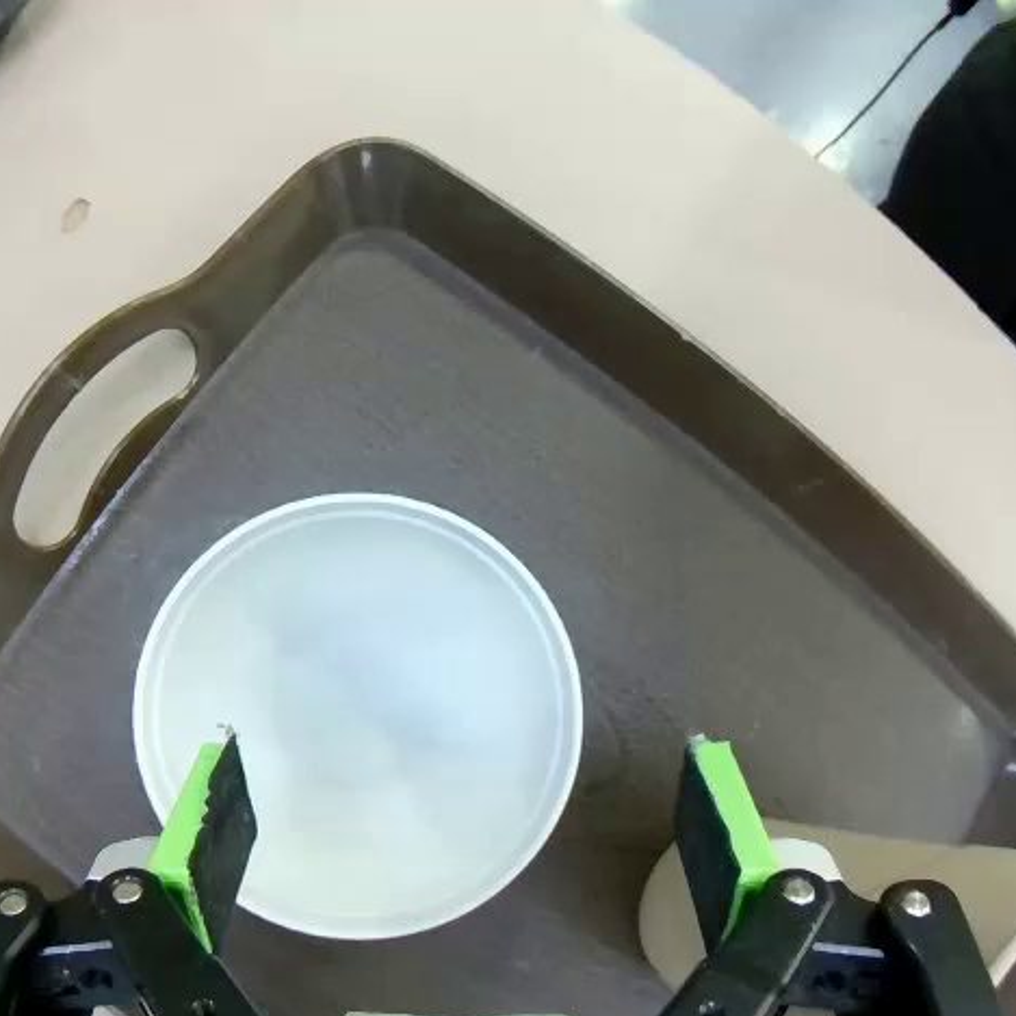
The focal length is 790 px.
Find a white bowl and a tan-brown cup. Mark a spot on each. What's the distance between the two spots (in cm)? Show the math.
White bowl: pixel (367, 694), depth ≈ 23.1 cm
Tan-brown cup: pixel (997, 880), depth ≈ 11.3 cm
Difference across the image ≈ 13.0 cm
Depth difference = 23.1 - 11.3 = 11.8 cm
Total distance = √(difference across the image² + depth difference²) = √(13.0² + 11.8²) = 17.6 cm
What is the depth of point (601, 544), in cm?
26.2
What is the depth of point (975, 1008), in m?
0.064
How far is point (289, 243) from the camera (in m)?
0.254
